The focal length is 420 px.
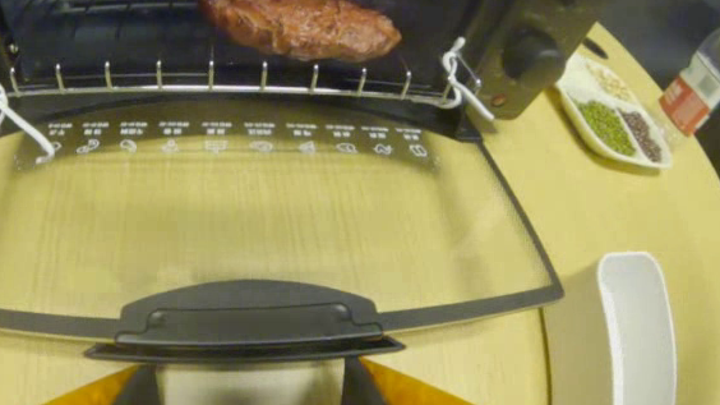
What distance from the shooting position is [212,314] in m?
0.13

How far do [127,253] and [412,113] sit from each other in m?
0.18

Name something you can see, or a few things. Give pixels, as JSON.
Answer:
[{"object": "plastic bottle", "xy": [705, 84]}, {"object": "white oblong tray", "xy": [635, 353]}, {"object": "wire rack", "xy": [213, 84]}, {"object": "food", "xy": [296, 21]}]

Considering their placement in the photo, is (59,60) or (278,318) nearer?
(278,318)

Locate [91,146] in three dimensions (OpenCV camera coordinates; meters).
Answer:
(-0.144, -0.035, 0.185)

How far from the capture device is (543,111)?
323mm

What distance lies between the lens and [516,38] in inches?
7.79

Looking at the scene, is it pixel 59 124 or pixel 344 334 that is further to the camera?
pixel 59 124

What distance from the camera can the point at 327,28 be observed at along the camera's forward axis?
0.523 feet

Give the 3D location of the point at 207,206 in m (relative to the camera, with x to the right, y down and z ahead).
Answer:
(-0.074, 0.002, 0.188)

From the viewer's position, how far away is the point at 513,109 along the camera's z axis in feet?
0.83

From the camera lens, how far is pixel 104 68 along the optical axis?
17.2cm

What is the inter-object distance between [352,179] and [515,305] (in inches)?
4.51

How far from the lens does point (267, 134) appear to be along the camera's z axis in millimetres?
224

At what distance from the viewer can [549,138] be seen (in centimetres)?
30.4

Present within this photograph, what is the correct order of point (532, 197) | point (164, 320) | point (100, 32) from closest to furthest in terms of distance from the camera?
point (164, 320), point (100, 32), point (532, 197)

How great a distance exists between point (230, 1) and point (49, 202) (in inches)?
5.69

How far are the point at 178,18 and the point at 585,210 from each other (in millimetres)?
318
